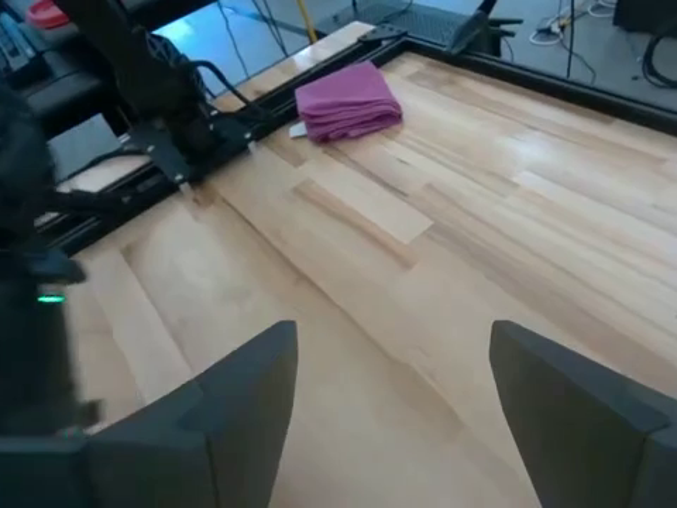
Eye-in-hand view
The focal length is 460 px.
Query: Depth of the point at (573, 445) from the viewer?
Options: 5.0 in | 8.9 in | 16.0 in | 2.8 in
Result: 2.8 in
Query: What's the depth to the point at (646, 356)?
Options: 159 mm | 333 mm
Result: 333 mm
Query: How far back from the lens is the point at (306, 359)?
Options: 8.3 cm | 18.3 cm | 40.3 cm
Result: 40.3 cm
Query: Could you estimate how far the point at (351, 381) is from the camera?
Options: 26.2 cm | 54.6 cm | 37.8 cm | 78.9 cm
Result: 37.8 cm
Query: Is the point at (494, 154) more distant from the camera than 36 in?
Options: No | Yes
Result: No
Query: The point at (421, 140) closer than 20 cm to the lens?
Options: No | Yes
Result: No
